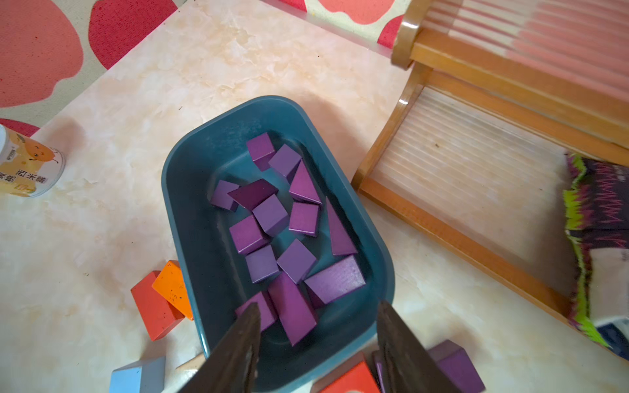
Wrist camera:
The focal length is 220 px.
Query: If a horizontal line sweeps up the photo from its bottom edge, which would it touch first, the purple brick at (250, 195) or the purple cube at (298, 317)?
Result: The purple cube
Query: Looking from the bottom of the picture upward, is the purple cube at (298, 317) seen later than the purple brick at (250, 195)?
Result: No
